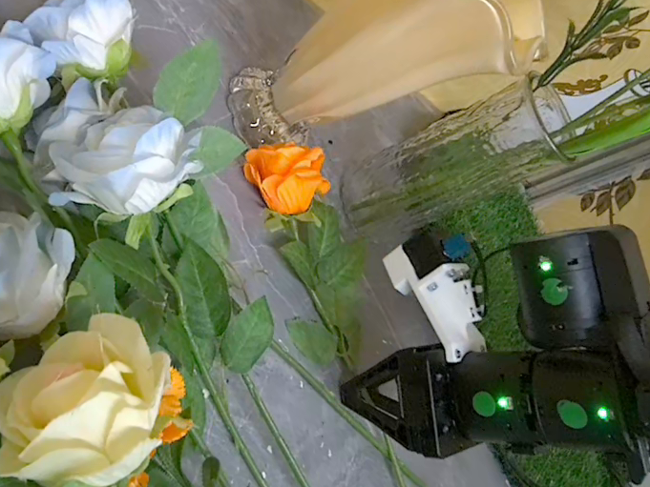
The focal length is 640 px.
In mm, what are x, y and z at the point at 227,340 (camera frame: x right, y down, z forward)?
(-66, 58, 417)

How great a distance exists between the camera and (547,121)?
20.84 inches

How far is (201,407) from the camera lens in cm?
41.9

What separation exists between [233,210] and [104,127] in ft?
0.579

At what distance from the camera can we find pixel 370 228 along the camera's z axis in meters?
0.638

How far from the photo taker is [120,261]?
0.360m

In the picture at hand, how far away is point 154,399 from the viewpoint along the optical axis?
0.890 feet

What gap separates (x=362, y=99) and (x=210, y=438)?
0.259 m

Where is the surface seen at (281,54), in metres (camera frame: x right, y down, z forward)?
(-0.049, -0.182, 0.642)

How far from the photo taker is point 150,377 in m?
0.273

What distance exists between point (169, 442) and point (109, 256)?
0.103 m

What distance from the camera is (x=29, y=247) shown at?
29.8 centimetres

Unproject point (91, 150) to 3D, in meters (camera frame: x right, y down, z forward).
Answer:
(-0.133, -0.050, 0.341)

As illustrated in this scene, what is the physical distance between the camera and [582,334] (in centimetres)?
42.1

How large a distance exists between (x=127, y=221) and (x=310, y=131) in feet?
0.940

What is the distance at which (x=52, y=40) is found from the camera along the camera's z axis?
13.99 inches
